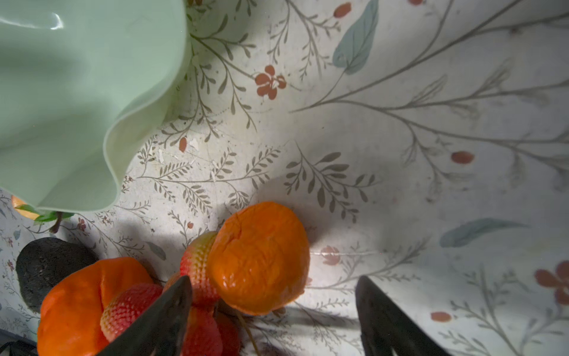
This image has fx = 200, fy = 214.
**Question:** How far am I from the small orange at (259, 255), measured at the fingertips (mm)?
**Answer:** 17 mm.

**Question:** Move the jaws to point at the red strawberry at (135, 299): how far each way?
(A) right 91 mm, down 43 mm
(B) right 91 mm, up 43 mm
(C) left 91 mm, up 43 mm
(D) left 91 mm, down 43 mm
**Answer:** D

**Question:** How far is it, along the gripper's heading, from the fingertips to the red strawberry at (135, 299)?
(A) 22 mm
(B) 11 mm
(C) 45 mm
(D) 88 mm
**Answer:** A

